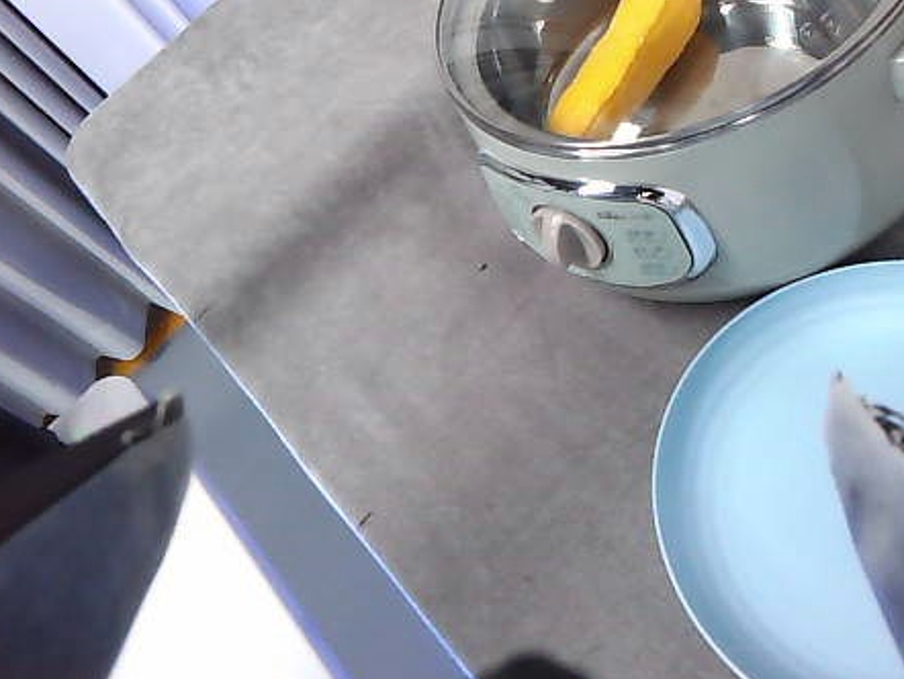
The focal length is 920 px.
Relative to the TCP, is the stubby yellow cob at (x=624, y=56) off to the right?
Yes
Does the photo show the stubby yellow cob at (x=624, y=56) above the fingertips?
Yes
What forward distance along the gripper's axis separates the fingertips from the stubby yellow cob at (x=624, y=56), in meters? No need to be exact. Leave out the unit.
0.37
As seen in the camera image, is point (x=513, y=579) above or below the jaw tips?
Below
